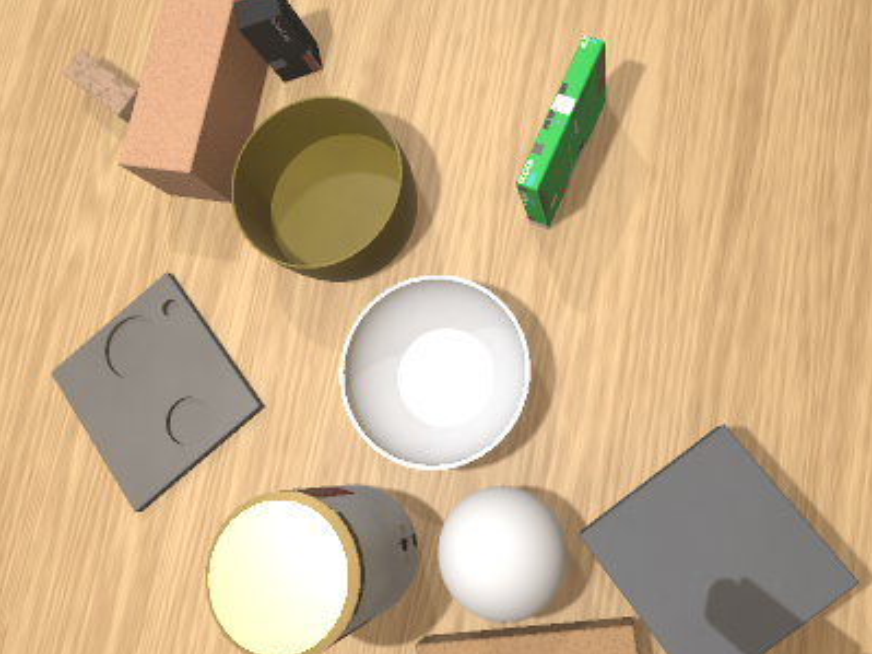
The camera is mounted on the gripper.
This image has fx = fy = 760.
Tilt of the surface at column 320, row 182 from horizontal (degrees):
0 degrees
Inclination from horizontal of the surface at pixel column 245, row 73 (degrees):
90 degrees
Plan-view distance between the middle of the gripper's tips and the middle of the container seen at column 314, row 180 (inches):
9.6 in
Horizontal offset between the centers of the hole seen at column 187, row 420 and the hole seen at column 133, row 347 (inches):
2.5 in
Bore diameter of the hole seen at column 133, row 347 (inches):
1.6 in
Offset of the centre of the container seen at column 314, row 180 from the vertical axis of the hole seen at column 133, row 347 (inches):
6.4 in
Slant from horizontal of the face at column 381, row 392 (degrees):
44 degrees
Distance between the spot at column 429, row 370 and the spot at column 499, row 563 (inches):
5.0 in
